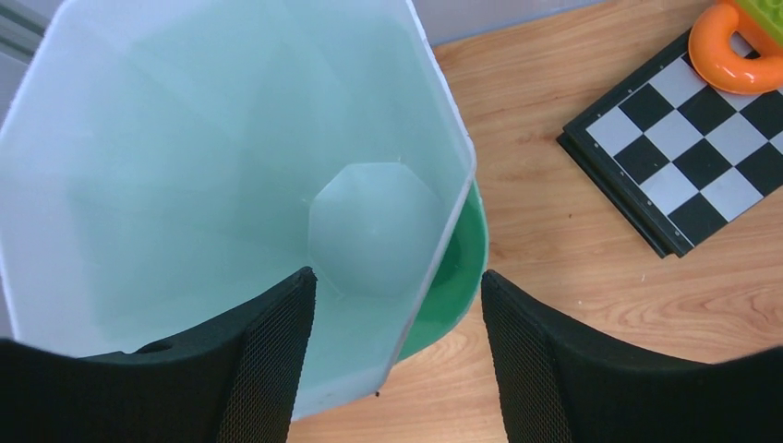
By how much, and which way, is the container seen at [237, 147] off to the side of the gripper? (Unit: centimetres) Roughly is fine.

left 13 cm

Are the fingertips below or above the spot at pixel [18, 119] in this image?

below

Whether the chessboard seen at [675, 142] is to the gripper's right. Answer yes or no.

yes

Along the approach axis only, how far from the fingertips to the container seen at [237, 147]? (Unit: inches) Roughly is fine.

around 6 in

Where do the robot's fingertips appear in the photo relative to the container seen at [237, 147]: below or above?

below

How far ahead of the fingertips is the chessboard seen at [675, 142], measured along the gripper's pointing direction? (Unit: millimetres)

around 213 mm

